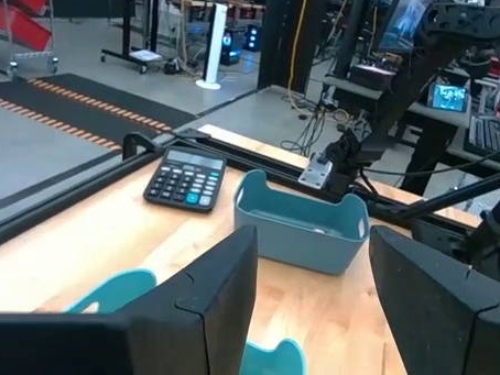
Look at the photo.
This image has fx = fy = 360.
Along the approach vector, what's the offset from the TCP to the teal bin at (291, 230), in m? Tell me briefly. -> About 0.341 m, forward only.
